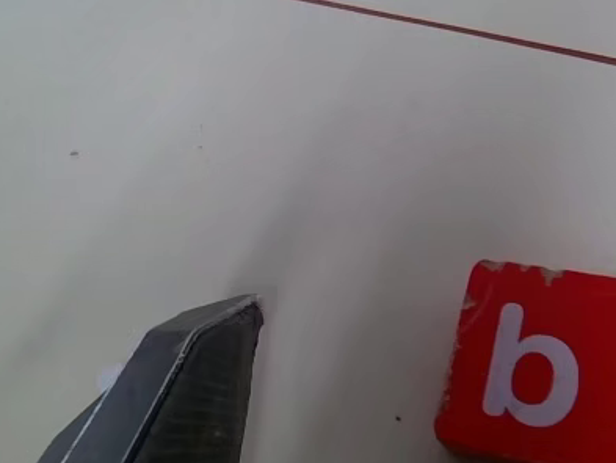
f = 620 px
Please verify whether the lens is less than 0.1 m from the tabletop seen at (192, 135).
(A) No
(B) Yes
A

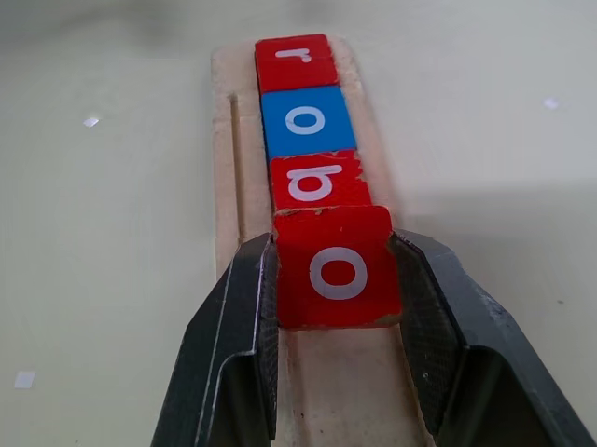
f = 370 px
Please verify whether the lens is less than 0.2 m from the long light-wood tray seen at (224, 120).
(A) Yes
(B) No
A

